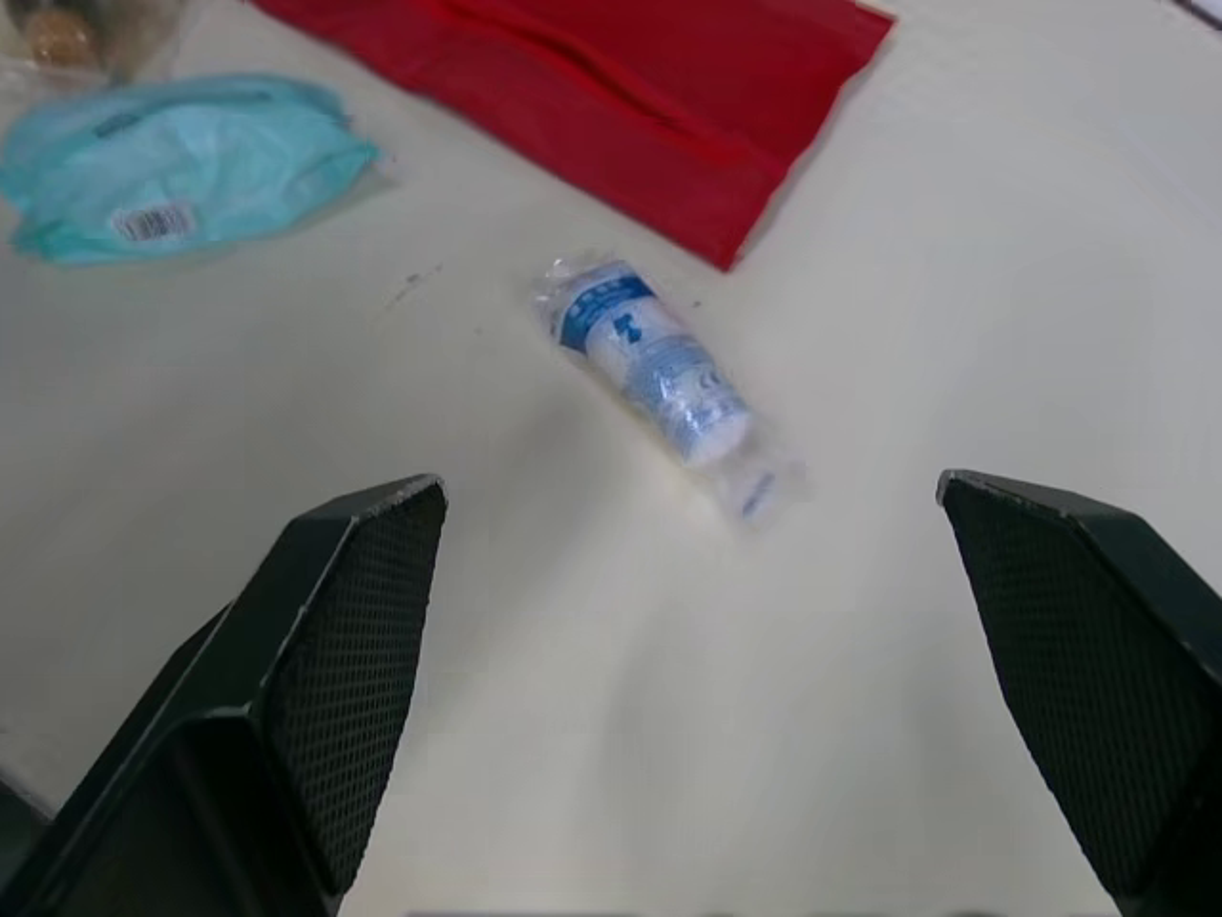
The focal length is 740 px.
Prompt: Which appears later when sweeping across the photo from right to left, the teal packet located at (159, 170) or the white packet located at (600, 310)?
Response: the teal packet

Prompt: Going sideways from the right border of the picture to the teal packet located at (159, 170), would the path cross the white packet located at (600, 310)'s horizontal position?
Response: yes

